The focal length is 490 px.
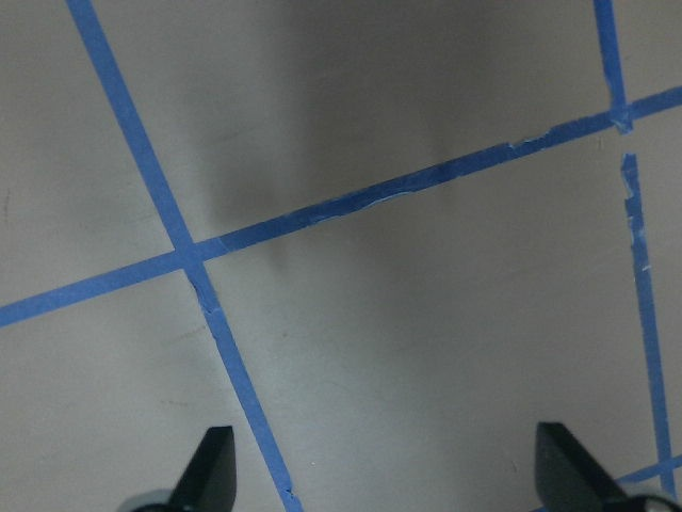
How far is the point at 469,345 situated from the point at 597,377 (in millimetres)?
89

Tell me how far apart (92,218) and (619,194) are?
27.7 centimetres

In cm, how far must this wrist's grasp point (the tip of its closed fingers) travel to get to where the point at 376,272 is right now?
11.7

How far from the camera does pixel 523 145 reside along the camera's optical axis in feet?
0.847

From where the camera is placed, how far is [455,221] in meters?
0.265

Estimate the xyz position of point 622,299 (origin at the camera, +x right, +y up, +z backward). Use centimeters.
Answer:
(16.5, -2.4, -29.2)

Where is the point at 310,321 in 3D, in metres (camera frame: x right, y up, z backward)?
(-0.018, -0.035, -0.269)

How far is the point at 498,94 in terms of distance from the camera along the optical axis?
0.249 metres

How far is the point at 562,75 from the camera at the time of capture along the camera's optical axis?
25.1cm

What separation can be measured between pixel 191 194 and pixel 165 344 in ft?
0.266

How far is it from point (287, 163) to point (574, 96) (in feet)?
0.499

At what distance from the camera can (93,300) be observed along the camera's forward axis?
250mm

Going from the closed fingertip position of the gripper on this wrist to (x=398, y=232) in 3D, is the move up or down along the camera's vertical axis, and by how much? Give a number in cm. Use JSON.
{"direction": "up", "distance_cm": 7.1}

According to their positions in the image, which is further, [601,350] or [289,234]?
[601,350]

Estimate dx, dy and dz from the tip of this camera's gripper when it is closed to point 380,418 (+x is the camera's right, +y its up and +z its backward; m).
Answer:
(0.009, -0.037, -0.132)

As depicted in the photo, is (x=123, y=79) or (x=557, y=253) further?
(x=557, y=253)

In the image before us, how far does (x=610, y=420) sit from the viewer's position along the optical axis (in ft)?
1.034

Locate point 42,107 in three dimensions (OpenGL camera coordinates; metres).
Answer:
(-0.137, 0.068, -0.223)

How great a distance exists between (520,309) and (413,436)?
9.9cm

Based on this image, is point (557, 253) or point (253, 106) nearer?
point (253, 106)

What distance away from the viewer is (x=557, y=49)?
0.247m

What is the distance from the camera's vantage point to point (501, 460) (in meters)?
0.312

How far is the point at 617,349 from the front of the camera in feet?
0.988

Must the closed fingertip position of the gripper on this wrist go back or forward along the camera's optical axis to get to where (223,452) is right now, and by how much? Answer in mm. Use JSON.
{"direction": "back", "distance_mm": 27}

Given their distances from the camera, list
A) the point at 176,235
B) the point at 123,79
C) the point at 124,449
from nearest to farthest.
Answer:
the point at 123,79, the point at 176,235, the point at 124,449

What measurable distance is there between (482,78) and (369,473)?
0.233 meters

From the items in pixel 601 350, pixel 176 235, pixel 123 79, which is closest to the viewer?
pixel 123 79
